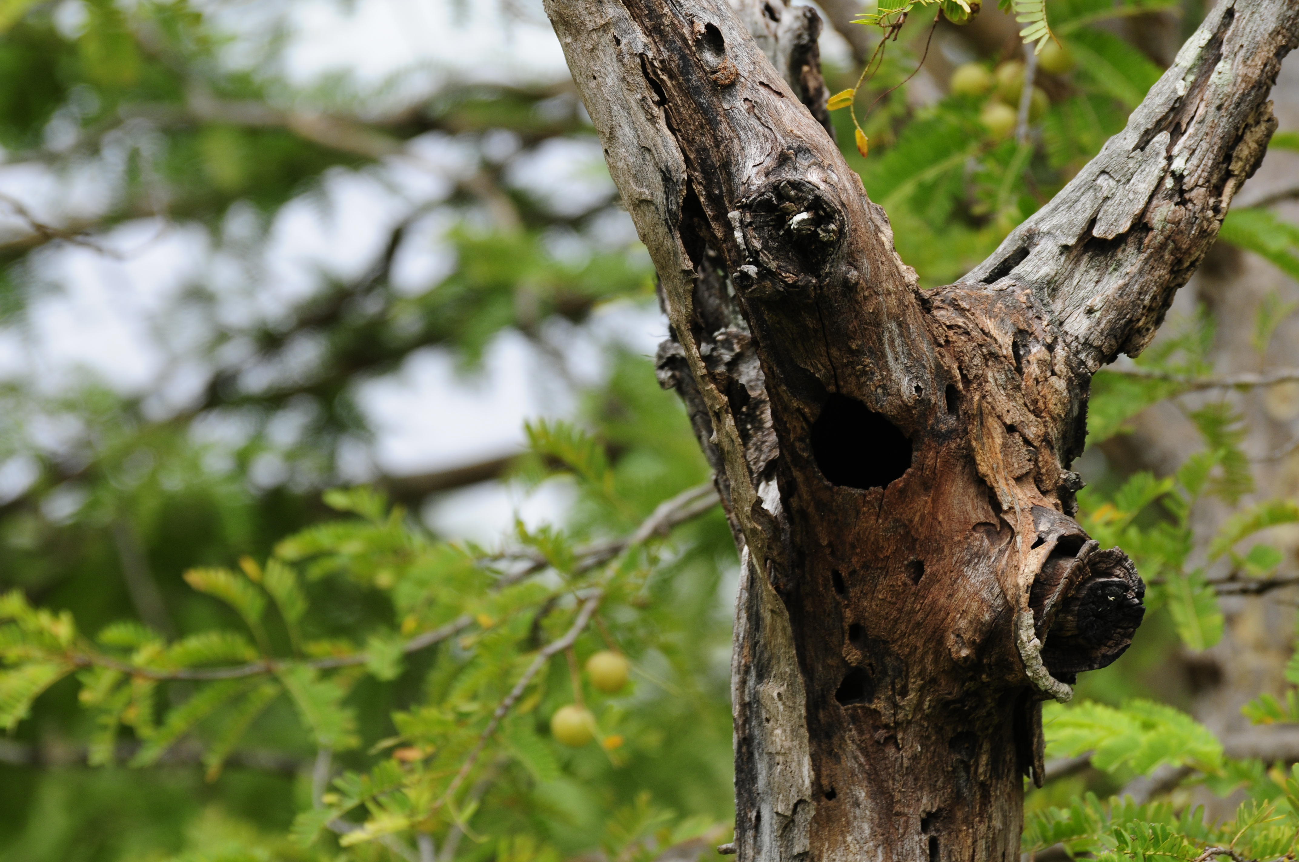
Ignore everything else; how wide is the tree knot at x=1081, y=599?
2.4 in or so.

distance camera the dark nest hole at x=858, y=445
It's 20.9 in away.

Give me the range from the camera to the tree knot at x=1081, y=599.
Its depth is about 19.3 in.

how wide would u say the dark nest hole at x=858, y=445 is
It measures about 1.7 in.

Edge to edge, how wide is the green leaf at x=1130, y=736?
I'd say 1.4 in.

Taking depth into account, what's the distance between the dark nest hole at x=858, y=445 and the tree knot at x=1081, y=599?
Roughly 4.2 in.

